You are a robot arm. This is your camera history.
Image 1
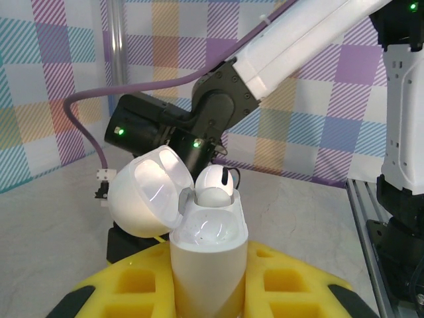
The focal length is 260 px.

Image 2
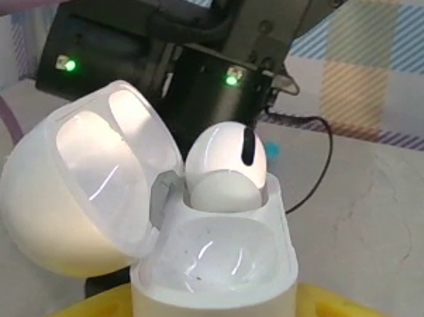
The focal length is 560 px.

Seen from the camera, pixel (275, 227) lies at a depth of eight centimetres.
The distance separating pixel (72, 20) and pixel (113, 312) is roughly twenty-two centimetres.
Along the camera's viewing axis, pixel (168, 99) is thirty-one centimetres out.
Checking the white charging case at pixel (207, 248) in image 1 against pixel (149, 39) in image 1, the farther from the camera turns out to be pixel (149, 39) in image 1.
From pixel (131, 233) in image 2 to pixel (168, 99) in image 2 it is twenty-four centimetres.
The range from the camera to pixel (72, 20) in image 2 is twenty-eight centimetres.
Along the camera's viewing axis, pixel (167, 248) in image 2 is seven centimetres out.
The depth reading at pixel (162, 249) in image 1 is eight centimetres.
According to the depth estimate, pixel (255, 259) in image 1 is seven centimetres from the camera.
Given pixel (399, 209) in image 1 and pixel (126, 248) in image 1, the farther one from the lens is pixel (399, 209) in image 1.
